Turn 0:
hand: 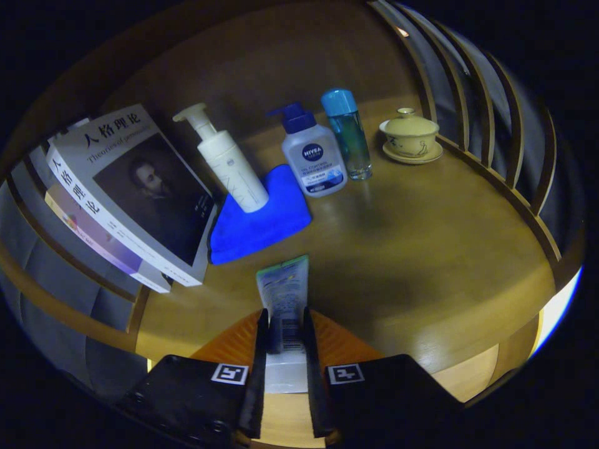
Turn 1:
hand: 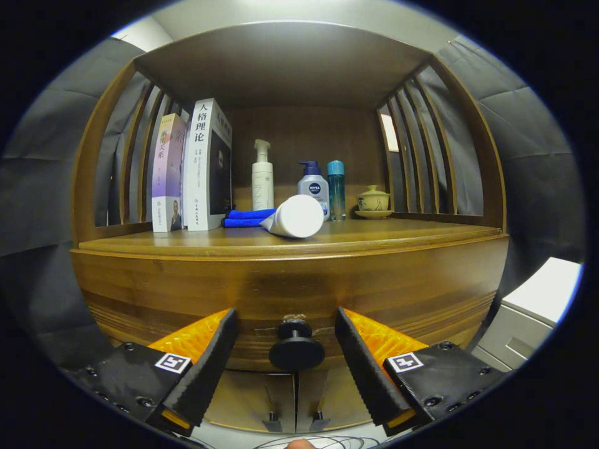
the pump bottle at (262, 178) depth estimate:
38.4 cm
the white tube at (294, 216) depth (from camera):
16.2 cm
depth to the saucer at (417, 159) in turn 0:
23.1 cm
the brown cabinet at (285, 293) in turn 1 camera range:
13.9 cm
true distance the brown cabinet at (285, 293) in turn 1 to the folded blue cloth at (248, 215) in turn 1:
21.5 cm
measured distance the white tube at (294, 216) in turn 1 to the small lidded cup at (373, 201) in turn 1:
31.0 cm
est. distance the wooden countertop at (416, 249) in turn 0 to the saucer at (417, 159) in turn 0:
15.0 cm
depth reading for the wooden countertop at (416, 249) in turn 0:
16.8 cm
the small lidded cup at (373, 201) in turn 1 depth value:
42.0 cm
